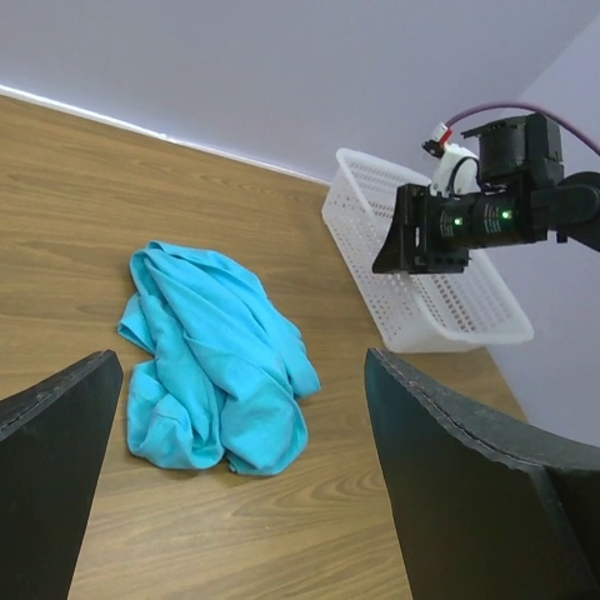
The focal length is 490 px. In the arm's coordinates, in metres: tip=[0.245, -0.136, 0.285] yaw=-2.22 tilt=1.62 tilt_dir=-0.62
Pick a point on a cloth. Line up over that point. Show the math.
Cloth: at (230, 369)
Where the gripper would land: (44, 574)
Error right in the image ≈ 0.100 m
Error up in the image ≈ 0.163 m
Image right, in the arm's axes = (cos(yaw), sin(yaw)) = (cos(-2.22), sin(-2.22)) = (-0.605, -0.797)
Image up, in the arm's axes = (-sin(yaw), cos(yaw)) = (0.797, -0.605)
Move = error right * image right + error up * image up = 0.100 * (-0.605, -0.797) + 0.163 * (0.797, -0.605) = (0.069, -0.178) m
New position = tip + move = (0.245, -0.136) + (0.069, -0.178) = (0.314, -0.314) m
Distance to move = sqrt(0.069^2 + (-0.178)^2) = 0.191 m
Lined up already (within 0.02 m)? 0.191 >= 0.02, so no
